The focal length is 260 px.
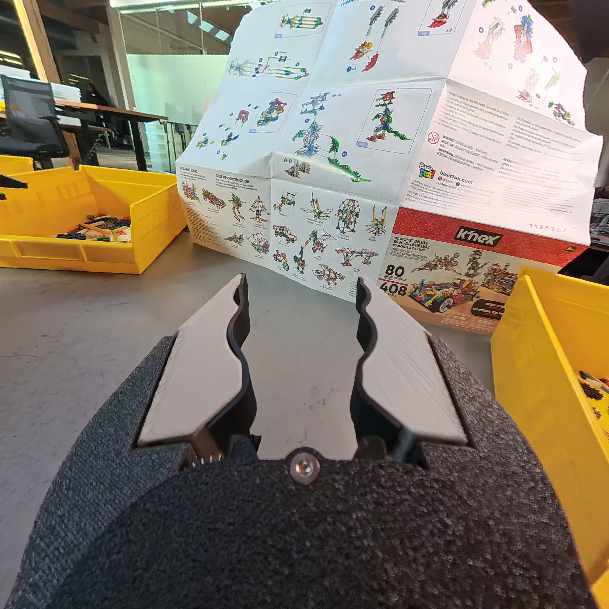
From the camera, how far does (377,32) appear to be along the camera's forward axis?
0.33 meters

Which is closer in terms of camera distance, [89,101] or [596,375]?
[596,375]

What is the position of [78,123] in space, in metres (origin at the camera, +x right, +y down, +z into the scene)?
(-2.656, -2.120, 2.998)

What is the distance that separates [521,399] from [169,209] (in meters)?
0.54

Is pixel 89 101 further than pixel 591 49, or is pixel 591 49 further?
pixel 89 101

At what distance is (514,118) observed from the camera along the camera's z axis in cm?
28.9

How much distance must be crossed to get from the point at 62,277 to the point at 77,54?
7860 millimetres

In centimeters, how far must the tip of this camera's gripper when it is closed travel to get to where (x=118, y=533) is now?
12.6

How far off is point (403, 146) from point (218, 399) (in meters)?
0.34

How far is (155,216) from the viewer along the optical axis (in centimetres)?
40.1

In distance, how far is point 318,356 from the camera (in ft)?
0.91

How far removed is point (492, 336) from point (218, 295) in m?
0.37

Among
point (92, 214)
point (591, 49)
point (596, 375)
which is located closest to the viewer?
point (596, 375)

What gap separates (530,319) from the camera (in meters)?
0.22

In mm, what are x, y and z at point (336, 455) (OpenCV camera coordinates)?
(24, 112, 190)

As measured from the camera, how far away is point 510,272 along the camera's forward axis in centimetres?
30.4

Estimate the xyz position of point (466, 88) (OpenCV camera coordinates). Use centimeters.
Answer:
(18.2, -24.2, 28.6)

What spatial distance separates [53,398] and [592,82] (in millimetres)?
4143

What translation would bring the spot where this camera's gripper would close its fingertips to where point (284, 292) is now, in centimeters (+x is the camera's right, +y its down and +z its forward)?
(-3.0, -0.4, 23.5)

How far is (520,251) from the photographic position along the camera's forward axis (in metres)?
0.28

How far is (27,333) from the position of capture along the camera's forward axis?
0.845 feet

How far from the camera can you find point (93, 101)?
4484 mm

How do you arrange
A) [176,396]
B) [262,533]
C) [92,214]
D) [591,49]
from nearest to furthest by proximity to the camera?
[262,533] < [176,396] < [591,49] < [92,214]

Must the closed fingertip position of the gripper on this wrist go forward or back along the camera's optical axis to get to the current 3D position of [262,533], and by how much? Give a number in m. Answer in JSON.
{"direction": "back", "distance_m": 0.109}

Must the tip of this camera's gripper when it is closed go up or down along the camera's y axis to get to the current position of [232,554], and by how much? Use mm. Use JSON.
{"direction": "down", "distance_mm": 55}

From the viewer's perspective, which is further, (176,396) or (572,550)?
(176,396)

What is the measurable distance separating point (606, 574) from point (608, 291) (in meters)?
0.29
